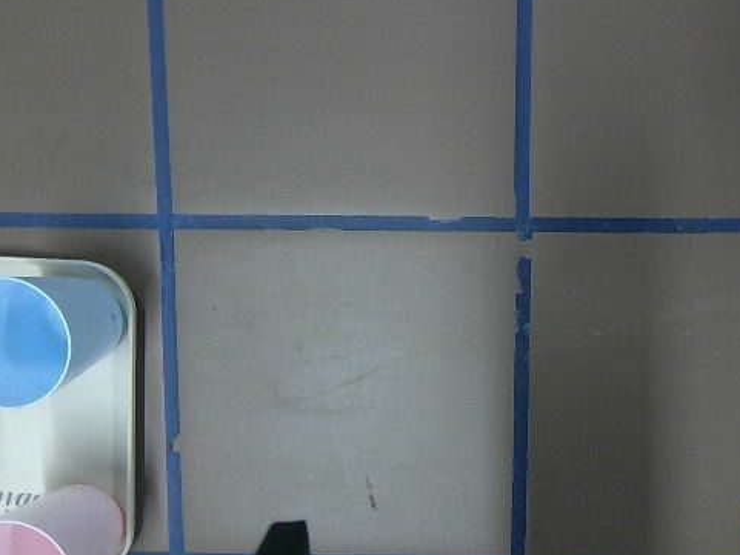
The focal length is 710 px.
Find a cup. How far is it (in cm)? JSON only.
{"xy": [42, 328], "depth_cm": 46.0}
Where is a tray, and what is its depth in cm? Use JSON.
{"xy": [53, 443], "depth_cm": 49.8}
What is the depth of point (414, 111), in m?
0.47
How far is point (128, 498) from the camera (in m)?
0.49
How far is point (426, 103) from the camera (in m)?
0.47
